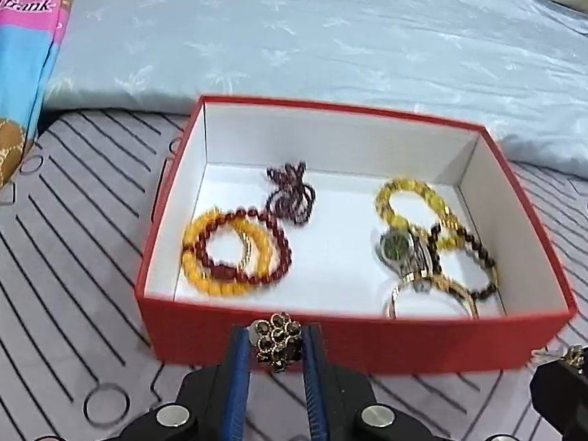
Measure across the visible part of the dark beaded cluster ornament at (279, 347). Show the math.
Physical size ≈ 1.7 cm
Edges: (271, 317), (285, 368)
Size in pixels = √((285 - 271)² + (368 - 317)²) = 53 px
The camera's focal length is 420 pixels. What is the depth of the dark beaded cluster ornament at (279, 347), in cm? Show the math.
Distance = focal length × physical size / size in pixels = 420 × 1.7 / 53 = 13.5 cm
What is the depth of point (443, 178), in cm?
33.9
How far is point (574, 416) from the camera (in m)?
0.08
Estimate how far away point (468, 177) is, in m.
0.33
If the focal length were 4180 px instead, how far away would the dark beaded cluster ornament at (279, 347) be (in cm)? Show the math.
Distance = focal length × physical size / size in pixels = 4180 × 1.7 / 53 = 134.1 cm
